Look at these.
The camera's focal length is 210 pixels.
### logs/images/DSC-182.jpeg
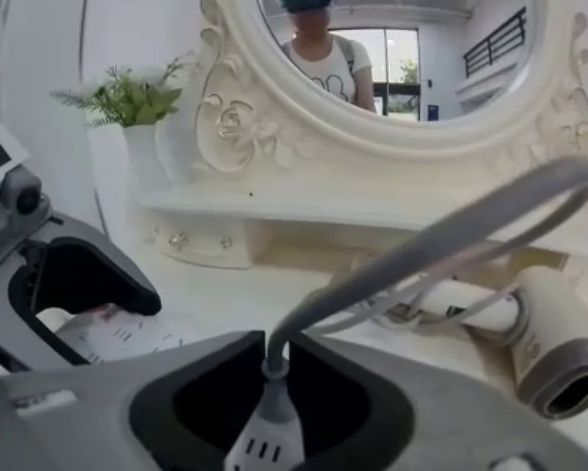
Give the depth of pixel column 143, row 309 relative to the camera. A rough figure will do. 15 centimeters
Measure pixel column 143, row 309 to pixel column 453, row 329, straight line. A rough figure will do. 27 centimeters
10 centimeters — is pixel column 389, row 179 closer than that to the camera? no
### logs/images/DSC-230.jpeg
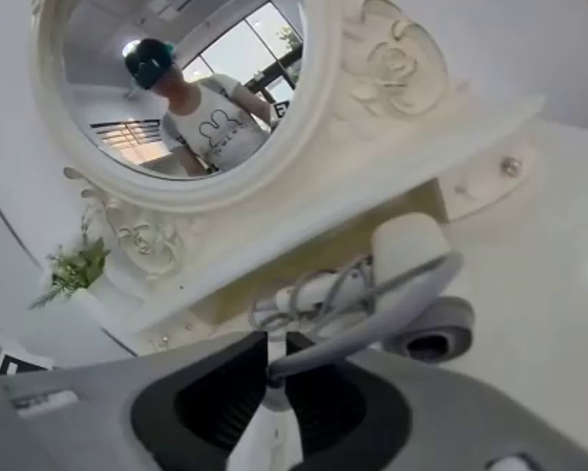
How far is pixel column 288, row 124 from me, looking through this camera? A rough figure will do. 27 centimeters
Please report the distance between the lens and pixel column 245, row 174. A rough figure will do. 30 centimeters
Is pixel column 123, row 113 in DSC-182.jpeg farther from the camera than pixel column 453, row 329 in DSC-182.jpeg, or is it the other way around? pixel column 123, row 113 in DSC-182.jpeg
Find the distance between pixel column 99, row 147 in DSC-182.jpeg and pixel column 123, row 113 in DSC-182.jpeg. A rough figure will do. 37 centimeters
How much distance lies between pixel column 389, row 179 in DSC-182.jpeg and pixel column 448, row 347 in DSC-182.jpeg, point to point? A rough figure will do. 21 centimeters
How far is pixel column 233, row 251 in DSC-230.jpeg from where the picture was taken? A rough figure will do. 34 centimeters
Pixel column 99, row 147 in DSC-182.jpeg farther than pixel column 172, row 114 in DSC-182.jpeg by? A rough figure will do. 13 centimeters
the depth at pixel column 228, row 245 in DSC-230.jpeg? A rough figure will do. 37 centimeters
